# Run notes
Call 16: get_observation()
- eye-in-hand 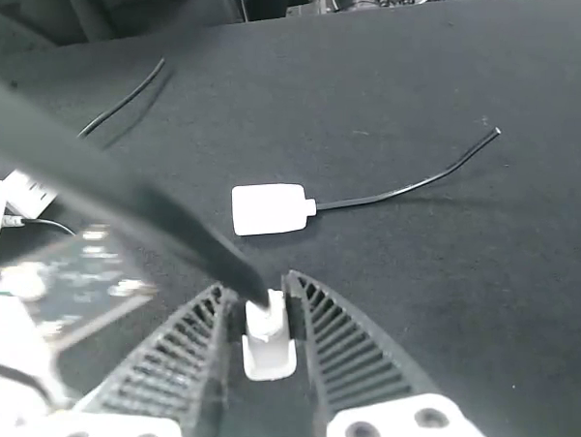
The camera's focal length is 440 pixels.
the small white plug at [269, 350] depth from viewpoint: 12.1 cm.
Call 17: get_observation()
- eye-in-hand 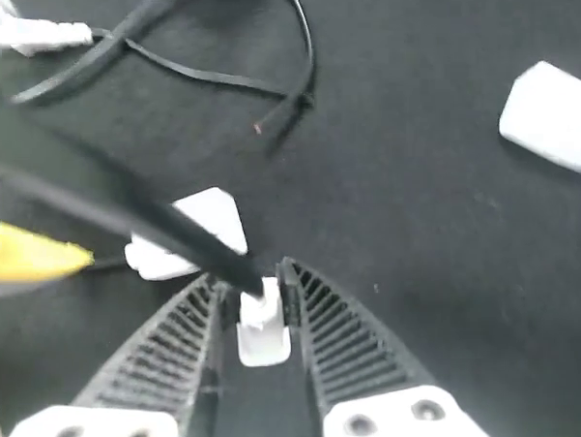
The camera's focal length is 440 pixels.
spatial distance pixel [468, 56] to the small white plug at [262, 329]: 18.9 cm.
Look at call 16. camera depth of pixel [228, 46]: 39.3 cm.
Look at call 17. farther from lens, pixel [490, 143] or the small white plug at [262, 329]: Pixel [490, 143].
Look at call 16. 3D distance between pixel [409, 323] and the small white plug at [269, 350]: 15.2 cm.
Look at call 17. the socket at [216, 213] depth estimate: 20.0 cm.
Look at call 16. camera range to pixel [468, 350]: 24.1 cm.
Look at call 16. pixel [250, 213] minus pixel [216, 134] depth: -5.5 cm.
